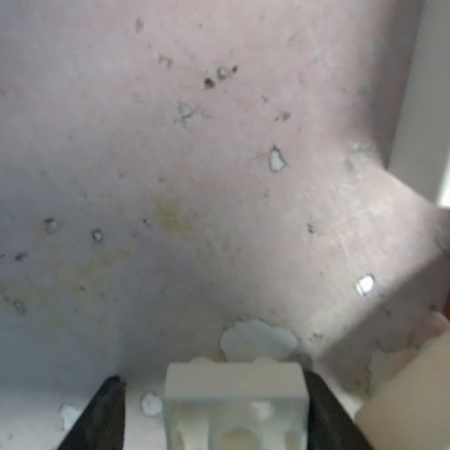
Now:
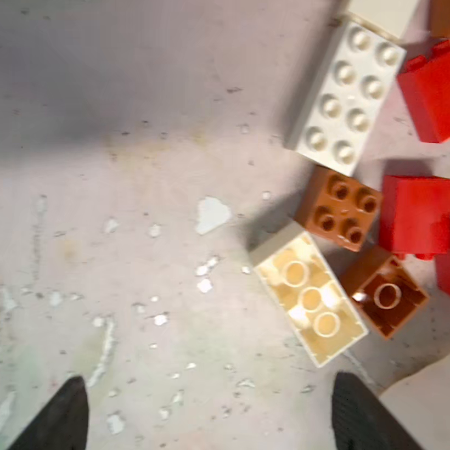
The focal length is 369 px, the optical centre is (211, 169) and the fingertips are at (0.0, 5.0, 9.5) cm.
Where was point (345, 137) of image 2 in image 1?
out of view
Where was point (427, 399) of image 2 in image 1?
out of view
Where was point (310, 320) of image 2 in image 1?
out of view
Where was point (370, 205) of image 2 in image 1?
out of view
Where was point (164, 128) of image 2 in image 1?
[93, 220]
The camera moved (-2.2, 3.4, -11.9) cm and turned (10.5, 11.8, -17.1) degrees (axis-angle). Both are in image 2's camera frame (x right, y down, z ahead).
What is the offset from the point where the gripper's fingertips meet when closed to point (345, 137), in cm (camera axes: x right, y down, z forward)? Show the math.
In image 1: out of view, so can't triangulate
Depth by eye ≈ 18.3 cm
Right of the camera = (x − centre x) × depth ÷ focal length = (345 − 211) × 18.3 ÷ 369 = 6.6 cm
Down from the camera = (y − centre y) × depth ÷ focal length = (137 − 169) × 18.3 ÷ 369 = -1.6 cm
Offset = (right, down, depth) − fingertips = (6.6, -1.6, 18.3) − (0.0, 5.0, 9.5) = (6.6, -6.6, 8.8) cm
Between the fingers? no
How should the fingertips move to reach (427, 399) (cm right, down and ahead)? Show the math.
In image 1: out of view, so can't triangulate
Depth by eye ≈ 19.7 cm
Right of the camera ≈ 11.6 cm
Down from the camera ≈ 11.4 cm
Offset = (right, down, depth) − fingertips = (11.6, 11.4, 19.7) − (0.0, 5.0, 9.5) = (11.6, 6.4, 10.2) cm
Between the fingers? no
